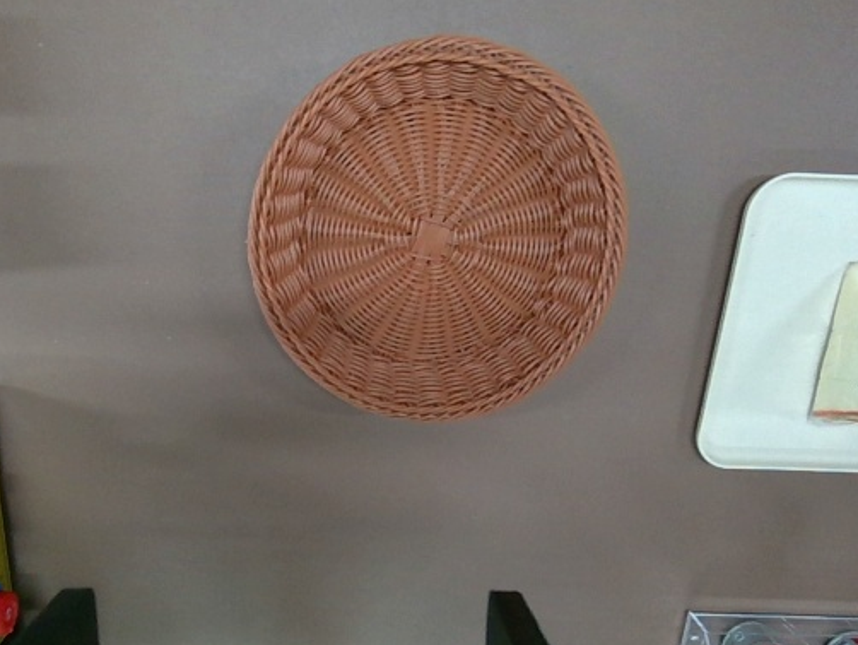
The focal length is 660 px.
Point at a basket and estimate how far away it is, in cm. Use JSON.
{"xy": [438, 213], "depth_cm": 55.0}
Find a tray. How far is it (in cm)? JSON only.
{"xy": [810, 224], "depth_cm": 55.7}
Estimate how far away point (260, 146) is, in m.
0.546
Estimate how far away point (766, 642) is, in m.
0.663
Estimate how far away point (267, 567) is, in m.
0.673
